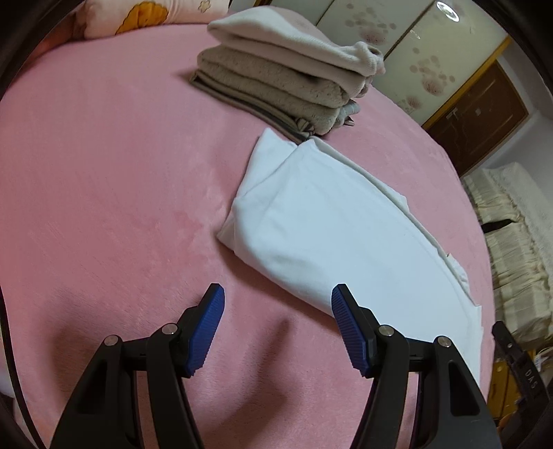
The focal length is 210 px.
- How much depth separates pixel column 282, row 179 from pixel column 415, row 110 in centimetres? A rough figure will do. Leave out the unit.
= 128
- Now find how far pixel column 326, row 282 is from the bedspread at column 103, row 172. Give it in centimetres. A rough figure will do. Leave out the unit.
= 18
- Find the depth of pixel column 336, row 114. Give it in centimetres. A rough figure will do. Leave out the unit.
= 23
